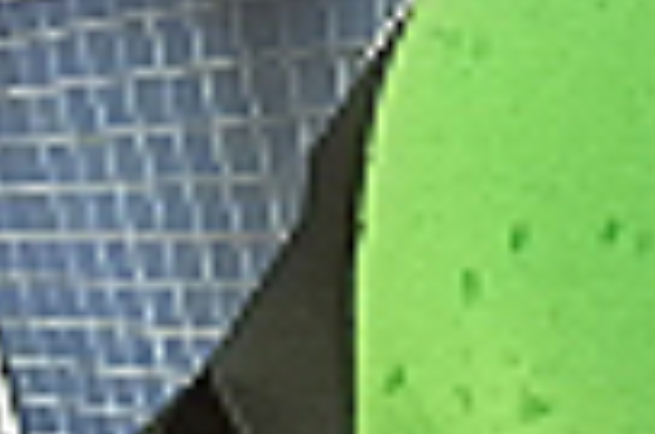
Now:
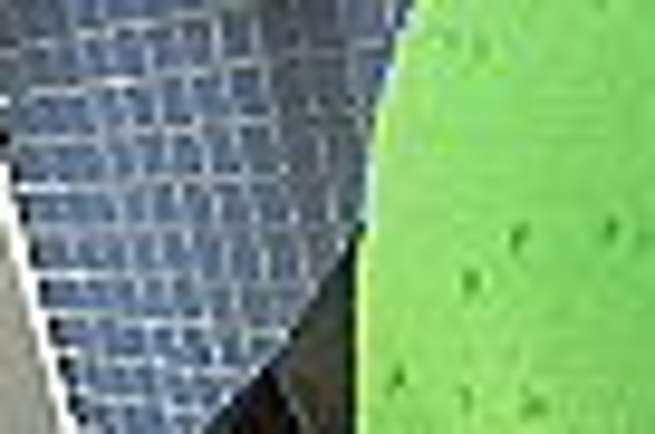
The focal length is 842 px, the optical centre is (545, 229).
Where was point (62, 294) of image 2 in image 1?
[3, 299]
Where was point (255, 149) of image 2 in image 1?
[196, 152]
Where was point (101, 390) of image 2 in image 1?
[42, 391]
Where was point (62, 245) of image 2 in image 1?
[3, 248]
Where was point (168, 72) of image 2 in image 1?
[107, 75]
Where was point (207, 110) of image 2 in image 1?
[147, 114]
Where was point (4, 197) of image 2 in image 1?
out of view
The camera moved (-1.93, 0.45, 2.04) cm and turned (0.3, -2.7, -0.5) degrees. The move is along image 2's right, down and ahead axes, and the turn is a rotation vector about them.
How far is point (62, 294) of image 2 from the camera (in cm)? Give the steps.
Same point in image 1: (3, 299)
Lens distortion: small
Without the rotation = (3, 299) rotated by (-0.3, 2.7, 0.5) degrees = (57, 297)
Disparity in x = 57 − 62 = -5 px, too small to triangulate
Depth ≈ 101.4 cm
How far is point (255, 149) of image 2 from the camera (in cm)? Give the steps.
Same point in image 1: (196, 152)
Lens distortion: small
Without the rotation = (196, 152) rotated by (-0.3, 2.7, 0.5) degrees = (242, 155)
Disparity in x = 242 − 255 = -13 px
Pixels from centre = 242 − 545 = -303 px
Depth = (focal length × move right − pixels from centre × move ahead) ÷ disparity = (842 × (-1.93) − (-303) × 2.04) ÷ (-13) = (-1625.06 − (-618.12)) ÷ (-13) = -1006.94 ÷ (-13) = 77.5 cm
